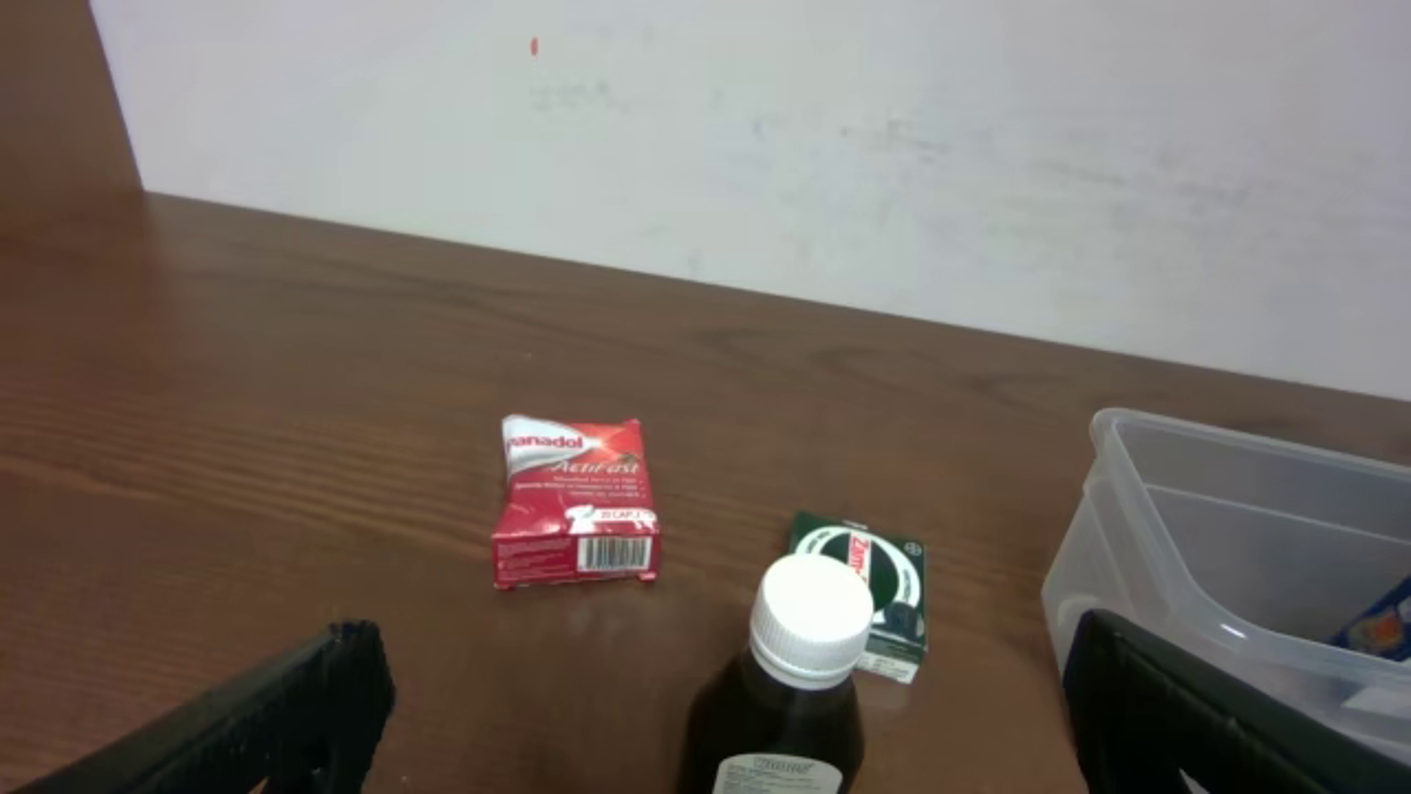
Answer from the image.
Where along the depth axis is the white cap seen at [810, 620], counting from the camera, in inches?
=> The white cap seen at [810, 620] sits about 6.9 inches away.
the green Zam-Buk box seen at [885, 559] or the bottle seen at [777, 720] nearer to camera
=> The bottle, I think.
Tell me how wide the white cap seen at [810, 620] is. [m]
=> It measures about 0.028 meters.
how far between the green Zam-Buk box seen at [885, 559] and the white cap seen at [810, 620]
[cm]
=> Straight line: 15.3 centimeters.
